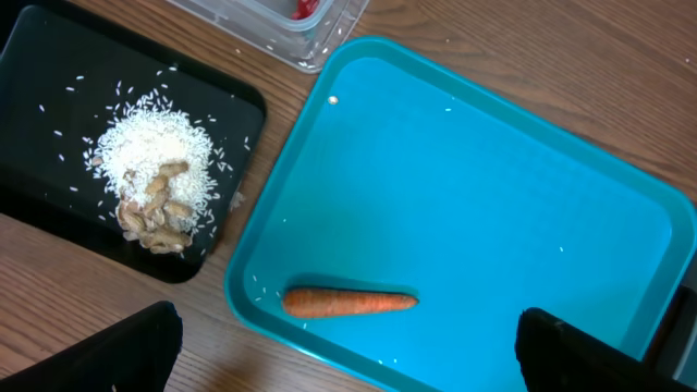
Prompt: Tapping the black tray seen at x=63, y=44 on its right edge sends it which way, away from the centre or toward the centre of the image?
Response: away from the centre

Prompt: Pushing the black tray seen at x=63, y=44 rightward: does that bring it nearer the image centre?
Response: yes

